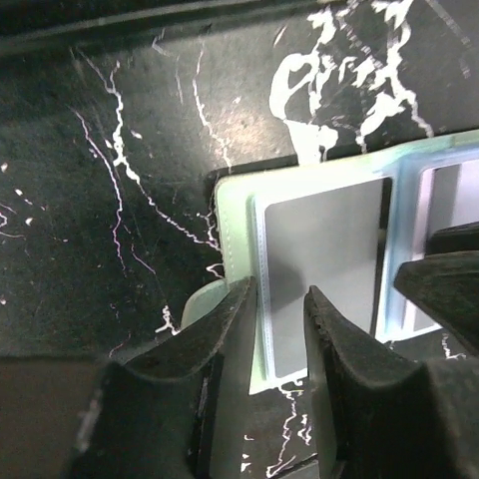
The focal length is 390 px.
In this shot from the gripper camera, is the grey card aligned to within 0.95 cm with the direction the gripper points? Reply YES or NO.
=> NO
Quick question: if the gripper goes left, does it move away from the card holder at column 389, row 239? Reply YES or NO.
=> YES
